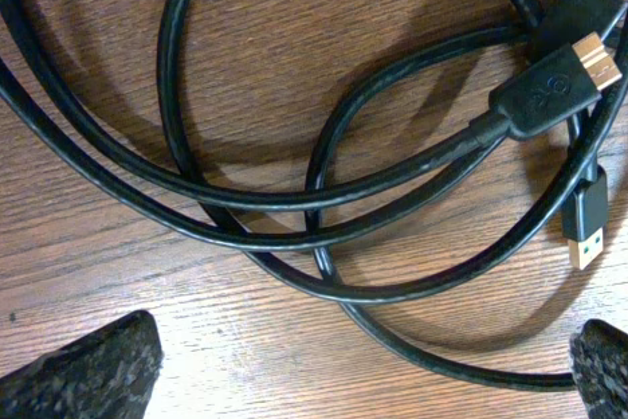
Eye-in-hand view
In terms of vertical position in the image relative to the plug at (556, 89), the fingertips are further down.
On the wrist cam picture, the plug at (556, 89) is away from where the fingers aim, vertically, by 0.048 meters up.
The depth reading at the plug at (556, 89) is 0.100 meters.
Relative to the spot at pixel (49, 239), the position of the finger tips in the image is lower.
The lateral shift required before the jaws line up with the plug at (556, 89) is 0.042 meters to the right.
